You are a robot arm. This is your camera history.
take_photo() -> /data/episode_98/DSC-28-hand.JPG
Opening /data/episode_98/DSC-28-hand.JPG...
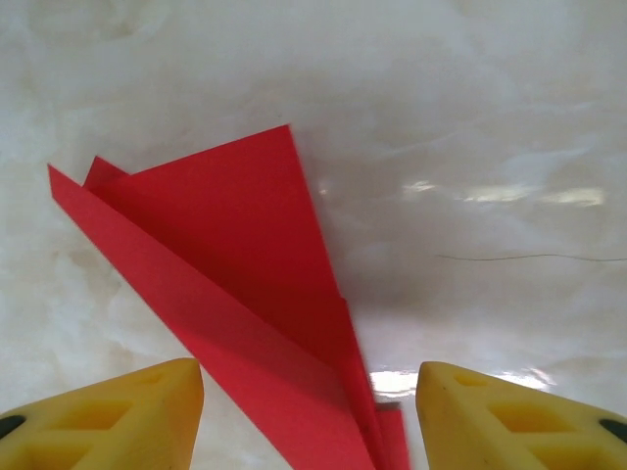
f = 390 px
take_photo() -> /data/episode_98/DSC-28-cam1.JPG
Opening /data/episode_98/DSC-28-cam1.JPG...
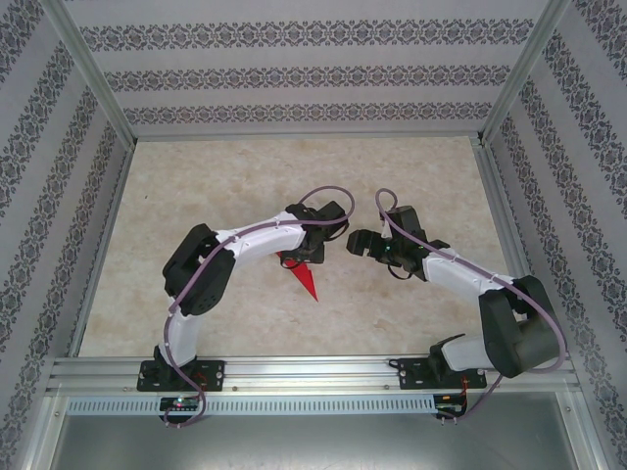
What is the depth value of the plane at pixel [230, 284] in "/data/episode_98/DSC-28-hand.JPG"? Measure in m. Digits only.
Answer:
0.126
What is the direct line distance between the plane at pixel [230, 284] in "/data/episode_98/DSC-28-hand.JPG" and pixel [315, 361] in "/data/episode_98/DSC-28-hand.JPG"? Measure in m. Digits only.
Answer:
0.037
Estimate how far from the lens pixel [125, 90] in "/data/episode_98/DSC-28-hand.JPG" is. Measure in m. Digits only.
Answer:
0.122
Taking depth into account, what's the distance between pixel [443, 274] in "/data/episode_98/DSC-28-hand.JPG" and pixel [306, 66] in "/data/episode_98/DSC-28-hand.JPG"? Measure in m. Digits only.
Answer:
0.076
